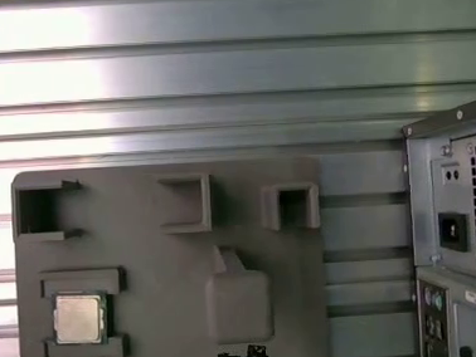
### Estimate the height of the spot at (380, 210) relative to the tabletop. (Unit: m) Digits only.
0.000

